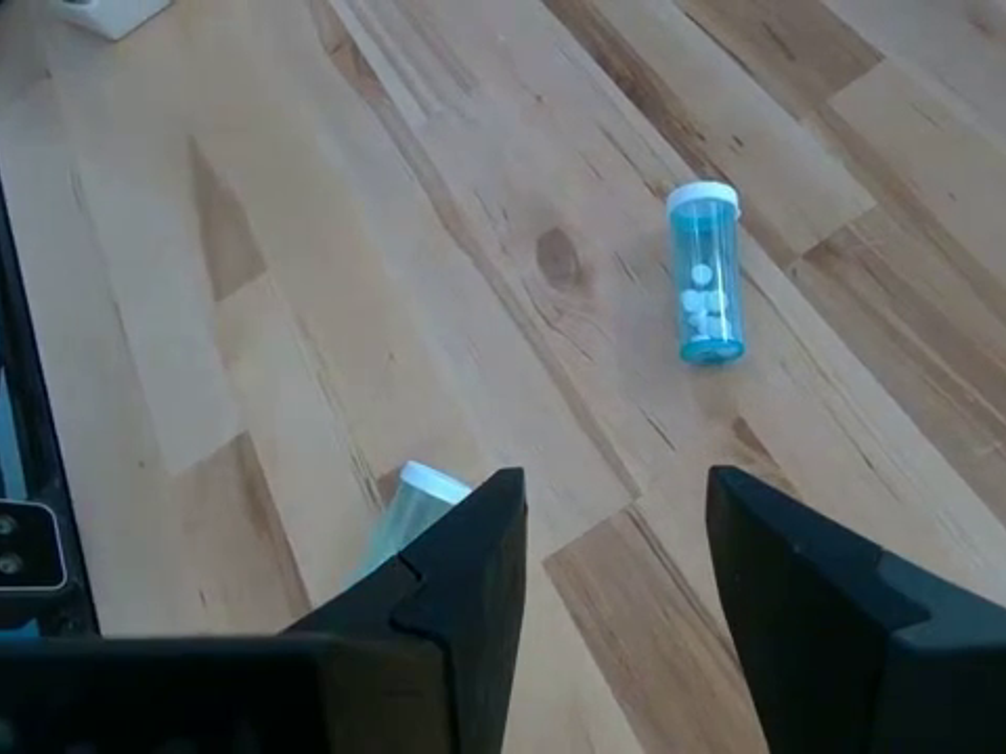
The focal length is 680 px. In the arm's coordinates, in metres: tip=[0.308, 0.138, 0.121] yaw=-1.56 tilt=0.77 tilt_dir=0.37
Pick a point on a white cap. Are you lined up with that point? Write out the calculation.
White cap: at (439, 484)
Going straight down, the gripper lands at: (722, 560)
Gap right in the image ≈ -0.094 m
Gap up in the image ≈ 0.027 m
Image right, in the arm's axes = (cos(yaw), sin(yaw)) = (cos(-1.56), sin(-1.56)) = (0.011, -1.000)
Image up, in the arm's axes = (-sin(yaw), cos(yaw)) = (1.000, 0.011)
Move = gap right · image right + gap up · image up = -0.094 · (0.011, -1.000) + 0.027 · (1.000, 0.011) = (0.026, 0.094) m
Target = tip + move = (0.308, 0.138) + (0.026, 0.094) = (0.334, 0.232) m
Length of the move = √(0.026² + 0.094²) = 0.098 m
Lined up (within 0.02 m)? 0.098 ≥ 0.02, so no
